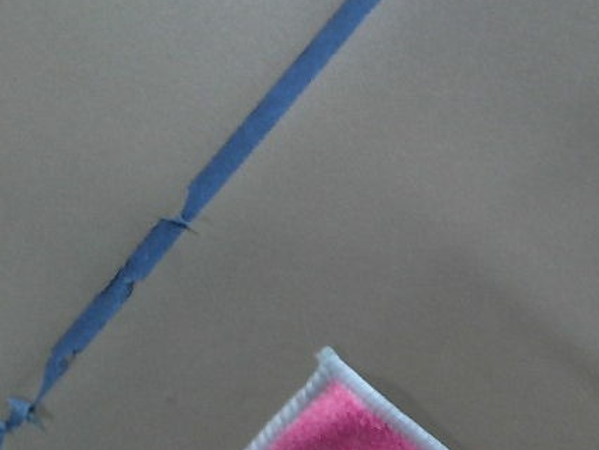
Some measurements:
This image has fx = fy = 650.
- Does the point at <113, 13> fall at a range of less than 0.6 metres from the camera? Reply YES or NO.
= YES
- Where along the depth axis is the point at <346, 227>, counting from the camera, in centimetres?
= 22.6
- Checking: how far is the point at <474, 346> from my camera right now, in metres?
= 0.210
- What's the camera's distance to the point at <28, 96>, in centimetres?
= 26.6
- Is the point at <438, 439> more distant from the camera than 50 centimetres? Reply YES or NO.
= NO
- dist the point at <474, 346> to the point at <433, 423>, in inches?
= 1.1
